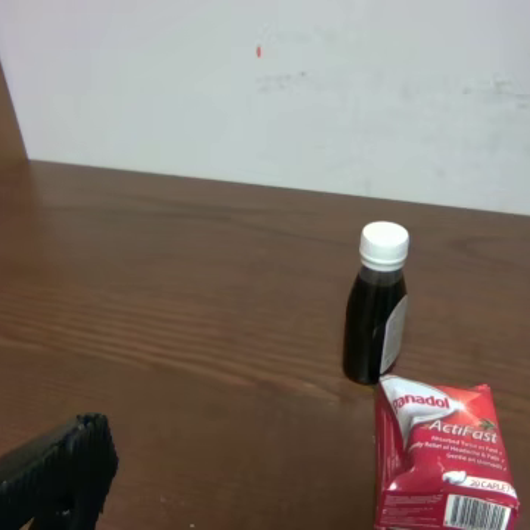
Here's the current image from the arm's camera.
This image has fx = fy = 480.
(1) If only the right half of the picture were blacked out, would the white cap @ [386, 240] be mostly blacked out too?
Solution: Yes
(2) Should someone who says the packet @ [445, 477] appears left of the gripper in the wrist camera view be corrected?
Solution: Yes
(3) Turned upside down by a half turn, would the image show the white cap @ [386, 240] in its left half?
Solution: Yes
(4) Which vertical edge of the frame is the closest one to the packet @ [445, 477], left or right?
Solution: Right
